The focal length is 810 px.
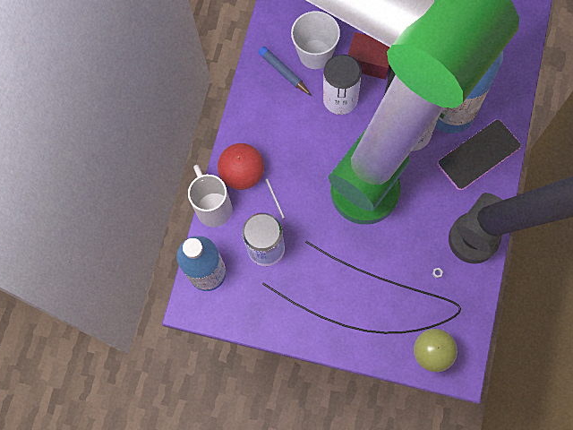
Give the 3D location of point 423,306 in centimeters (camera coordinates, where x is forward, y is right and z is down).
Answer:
(141.6, 23.8, 16.0)

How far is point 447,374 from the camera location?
1382 mm

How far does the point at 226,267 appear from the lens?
144.7 cm

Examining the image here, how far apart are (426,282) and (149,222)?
3.384 feet

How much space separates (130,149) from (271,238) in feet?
2.34

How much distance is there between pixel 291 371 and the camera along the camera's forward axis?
2.32m

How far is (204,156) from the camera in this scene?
8.236ft

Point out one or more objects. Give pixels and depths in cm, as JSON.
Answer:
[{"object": "cup", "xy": [315, 38], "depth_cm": 155.4}, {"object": "phone", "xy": [479, 154], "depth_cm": 148.1}, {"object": "block", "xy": [370, 55], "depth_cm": 149.8}, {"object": "bottle", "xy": [201, 262], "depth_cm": 129.2}]

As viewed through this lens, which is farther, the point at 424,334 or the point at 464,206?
the point at 464,206

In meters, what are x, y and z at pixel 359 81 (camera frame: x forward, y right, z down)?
(1.418, 0.128, -0.234)

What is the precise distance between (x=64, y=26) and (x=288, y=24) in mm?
425

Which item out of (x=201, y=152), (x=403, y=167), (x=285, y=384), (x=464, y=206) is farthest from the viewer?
(x=201, y=152)

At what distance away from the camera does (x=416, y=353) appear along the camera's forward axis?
1.35 meters

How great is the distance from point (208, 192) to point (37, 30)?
1.305 feet

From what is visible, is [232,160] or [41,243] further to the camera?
[41,243]

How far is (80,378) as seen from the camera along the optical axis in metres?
2.33

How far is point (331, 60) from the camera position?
141.8 centimetres

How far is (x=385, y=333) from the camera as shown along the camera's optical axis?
1402 mm
